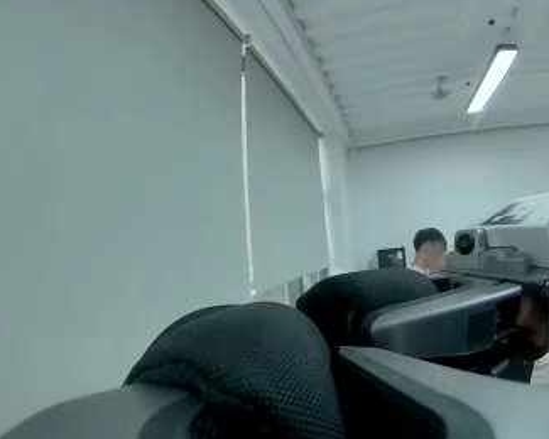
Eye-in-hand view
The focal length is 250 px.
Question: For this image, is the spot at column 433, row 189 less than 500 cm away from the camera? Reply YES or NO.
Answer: YES

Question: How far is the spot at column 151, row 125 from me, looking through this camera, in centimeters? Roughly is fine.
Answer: Depth: 98 cm.

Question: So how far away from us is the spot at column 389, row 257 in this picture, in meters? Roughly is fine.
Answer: It's roughly 3.58 m from the lens.

